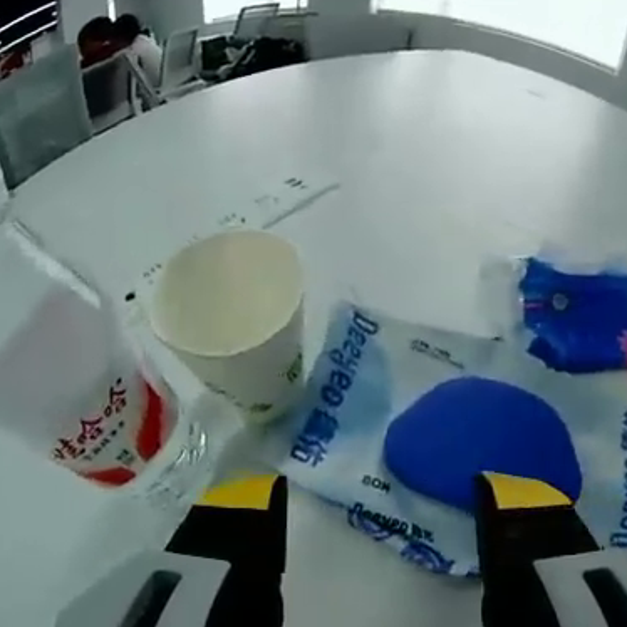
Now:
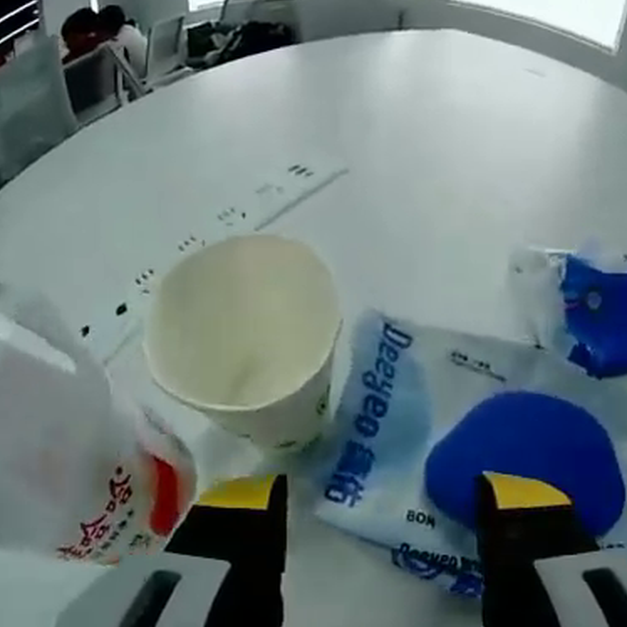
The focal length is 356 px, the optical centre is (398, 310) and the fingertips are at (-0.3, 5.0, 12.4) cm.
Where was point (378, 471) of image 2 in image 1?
[340, 438]
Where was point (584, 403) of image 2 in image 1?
[542, 393]
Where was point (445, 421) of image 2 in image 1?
[404, 399]
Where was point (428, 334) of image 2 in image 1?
[394, 324]
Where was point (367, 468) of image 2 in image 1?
[330, 434]
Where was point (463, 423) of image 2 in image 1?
[422, 402]
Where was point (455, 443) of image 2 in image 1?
[413, 419]
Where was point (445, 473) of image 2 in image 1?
[403, 446]
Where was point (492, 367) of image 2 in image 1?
[451, 355]
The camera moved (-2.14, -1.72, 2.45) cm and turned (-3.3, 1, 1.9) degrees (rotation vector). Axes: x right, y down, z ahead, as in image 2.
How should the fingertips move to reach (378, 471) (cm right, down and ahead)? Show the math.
In image 1: (340, 438)
Lens distortion: too large to triangulate
Estimated depth: about 15.0 cm
Right of the camera: about -0.9 cm
Down from the camera: about 7.3 cm
Offset = (right, down, depth) - fingertips = (-0.9, 7.3, 15.0) - (-0.3, 5.0, 12.4) = (-0.6, 2.3, 2.6) cm
Would the fingertips close on that exact spot? no
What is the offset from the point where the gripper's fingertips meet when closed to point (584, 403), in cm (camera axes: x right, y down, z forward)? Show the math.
In image 1: (542, 393)
Lens distortion: too large to triangulate
Estimated depth: about 17.7 cm
Right of the camera: about 10.5 cm
Down from the camera: about 5.2 cm
Offset = (right, down, depth) - fingertips = (10.5, 5.2, 17.7) - (-0.3, 5.0, 12.4) = (10.8, 0.2, 5.3) cm
Would the fingertips close on that exact spot? no
